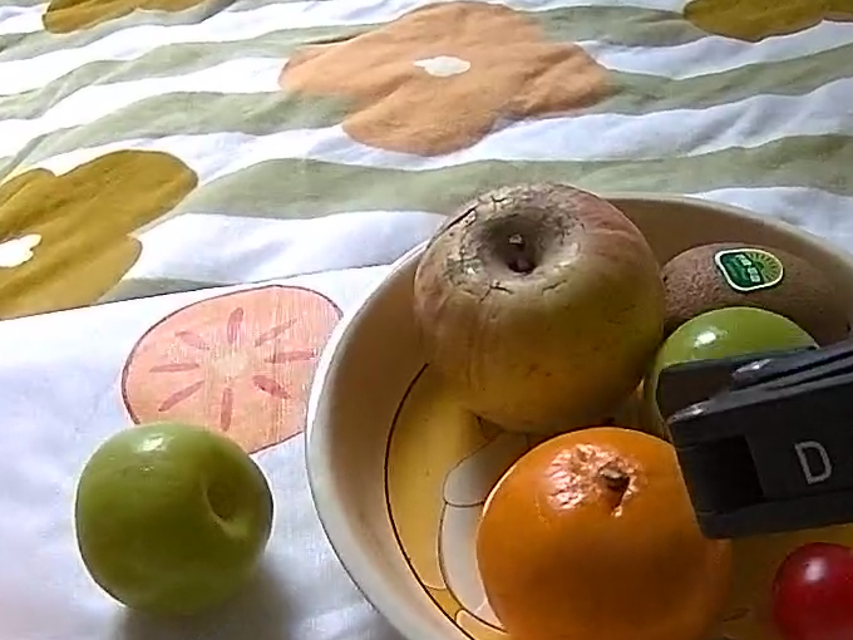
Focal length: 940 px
Query: Is the big green fruit at (173, 513) too wide for gripper fingers that max out at 3 centimetres?
Result: Yes.
Query: The big green fruit at (173, 513) is the destination. Which way should the kiwi be pushed: left or right?
Result: Left.
Query: Down or up in the picture: which way must the big green fruit at (173, 513) go to end up at the kiwi?
Result: Up.
